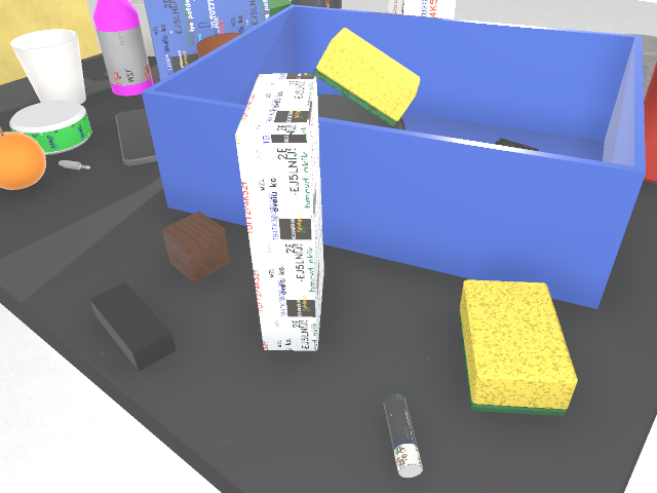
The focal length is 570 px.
distance from camera to the point at [588, 324]: 429 millimetres
range delta the cup at [52, 64] minus the box at [283, 206]: 390 millimetres
range to the point at [475, 331]: 377 millimetres
